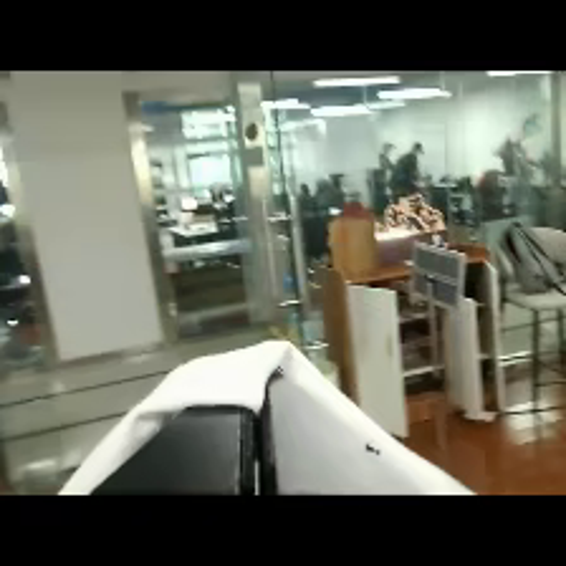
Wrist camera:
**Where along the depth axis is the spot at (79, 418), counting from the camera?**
93.1 in

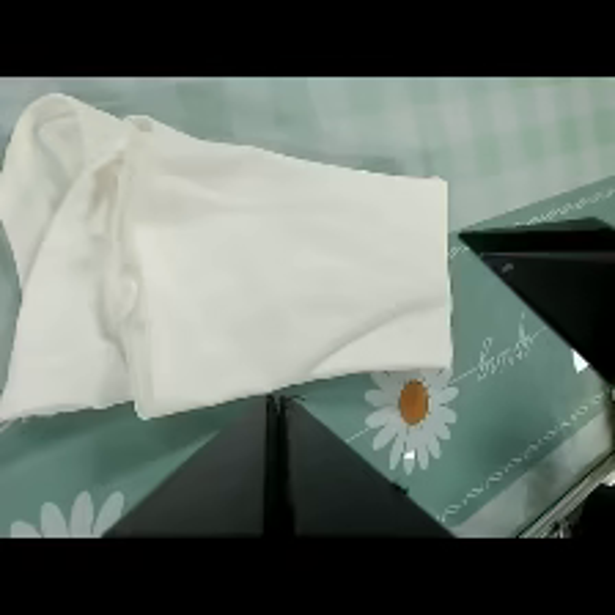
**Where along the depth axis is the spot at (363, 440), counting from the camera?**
21.3 in

